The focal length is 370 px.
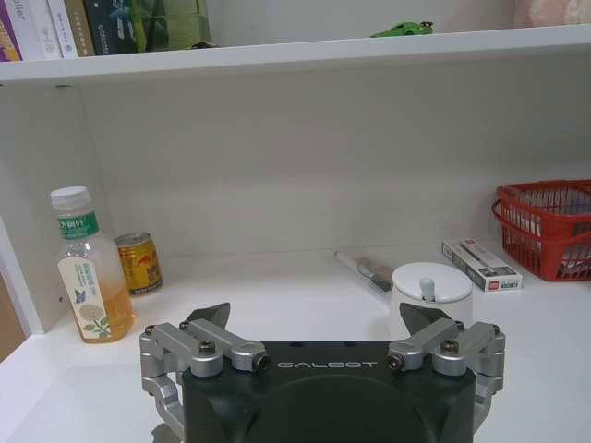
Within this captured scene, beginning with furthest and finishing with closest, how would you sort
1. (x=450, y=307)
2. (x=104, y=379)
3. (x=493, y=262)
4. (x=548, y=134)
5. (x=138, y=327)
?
(x=548, y=134) > (x=493, y=262) > (x=138, y=327) > (x=104, y=379) > (x=450, y=307)

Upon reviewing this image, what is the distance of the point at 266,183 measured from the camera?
0.676 m

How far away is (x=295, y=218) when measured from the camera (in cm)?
70.1

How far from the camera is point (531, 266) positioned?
58.5cm

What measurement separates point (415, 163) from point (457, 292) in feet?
1.131

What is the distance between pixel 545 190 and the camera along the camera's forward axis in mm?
662

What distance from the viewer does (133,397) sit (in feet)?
1.251

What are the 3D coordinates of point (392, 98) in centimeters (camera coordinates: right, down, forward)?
(16.5, -22.2, 62.1)

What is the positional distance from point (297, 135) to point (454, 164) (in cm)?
29.2

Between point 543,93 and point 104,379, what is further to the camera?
point 543,93

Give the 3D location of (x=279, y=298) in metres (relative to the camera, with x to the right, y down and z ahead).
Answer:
(-0.027, 0.111, 0.566)

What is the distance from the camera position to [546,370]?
1.289ft

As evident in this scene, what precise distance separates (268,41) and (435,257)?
1.553 feet

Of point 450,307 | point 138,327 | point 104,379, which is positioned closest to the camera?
point 450,307

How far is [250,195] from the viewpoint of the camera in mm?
684

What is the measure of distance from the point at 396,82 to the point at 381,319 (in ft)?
1.288

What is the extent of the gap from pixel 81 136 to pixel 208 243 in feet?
0.946

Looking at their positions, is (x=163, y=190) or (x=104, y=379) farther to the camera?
(x=163, y=190)

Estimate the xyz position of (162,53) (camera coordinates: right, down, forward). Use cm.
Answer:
(-14.0, -18.2, 37.9)

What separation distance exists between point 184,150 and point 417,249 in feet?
1.554

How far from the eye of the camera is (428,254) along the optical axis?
673 mm

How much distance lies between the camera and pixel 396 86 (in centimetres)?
61.3

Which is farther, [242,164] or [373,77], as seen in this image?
[242,164]
